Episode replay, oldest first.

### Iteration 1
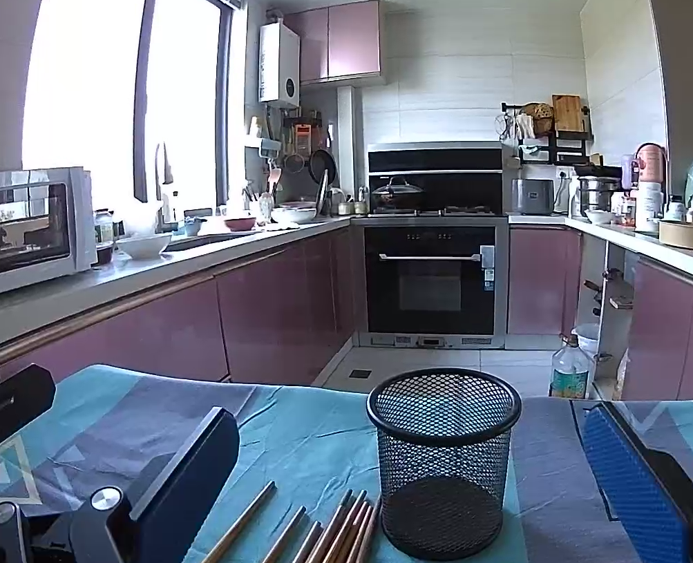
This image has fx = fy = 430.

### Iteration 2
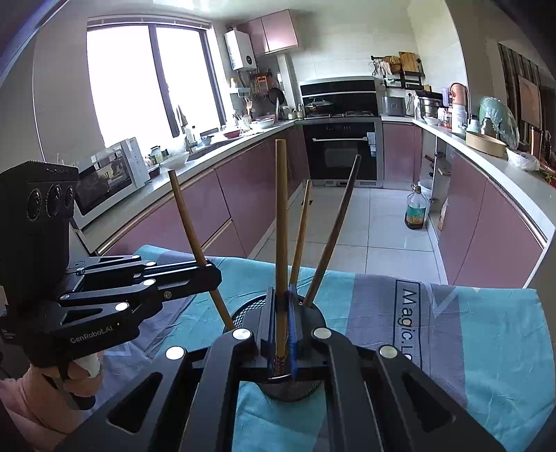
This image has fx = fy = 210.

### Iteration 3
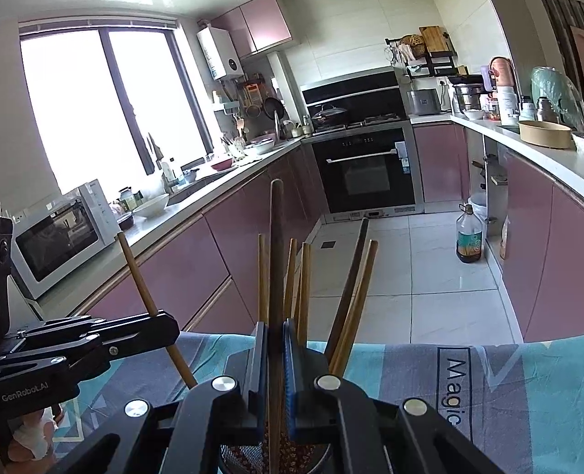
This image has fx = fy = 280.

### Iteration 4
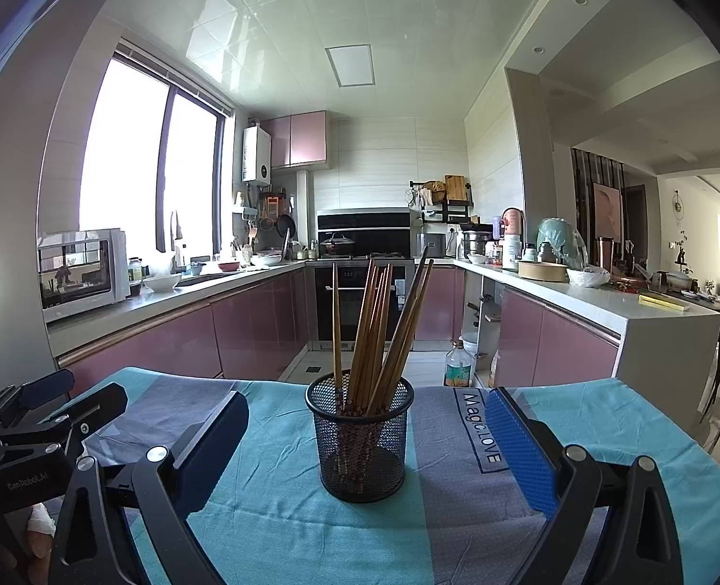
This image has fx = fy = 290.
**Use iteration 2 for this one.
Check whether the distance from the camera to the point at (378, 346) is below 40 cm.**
yes

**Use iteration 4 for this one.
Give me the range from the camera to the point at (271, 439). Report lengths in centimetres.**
28 cm or so.

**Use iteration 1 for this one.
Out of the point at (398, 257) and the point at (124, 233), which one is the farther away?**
Probably the point at (398, 257).

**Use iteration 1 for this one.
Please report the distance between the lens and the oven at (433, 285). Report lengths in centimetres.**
The oven at (433, 285) sits about 231 cm away.

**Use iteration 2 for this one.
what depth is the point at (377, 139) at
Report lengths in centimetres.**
Around 171 cm.

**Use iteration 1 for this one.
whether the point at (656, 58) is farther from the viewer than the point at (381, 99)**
no

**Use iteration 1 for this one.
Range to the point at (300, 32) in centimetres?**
That's 250 cm.

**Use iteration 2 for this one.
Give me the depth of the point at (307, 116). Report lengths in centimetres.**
Approximately 201 cm.

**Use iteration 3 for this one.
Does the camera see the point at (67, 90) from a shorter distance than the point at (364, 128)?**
yes

